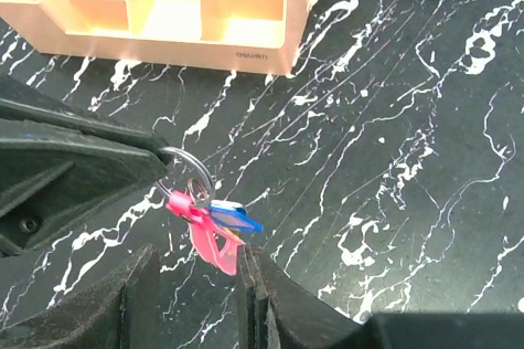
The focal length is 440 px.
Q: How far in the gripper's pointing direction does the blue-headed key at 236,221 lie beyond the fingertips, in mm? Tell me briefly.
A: 32 millimetres ahead.
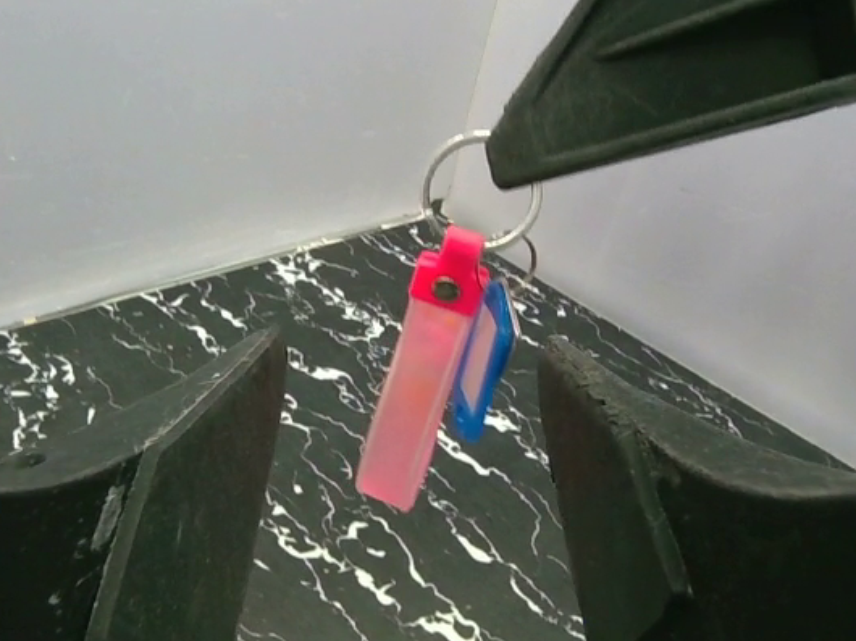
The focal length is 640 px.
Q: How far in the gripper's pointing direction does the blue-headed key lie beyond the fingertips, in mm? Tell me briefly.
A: 6 millimetres ahead.
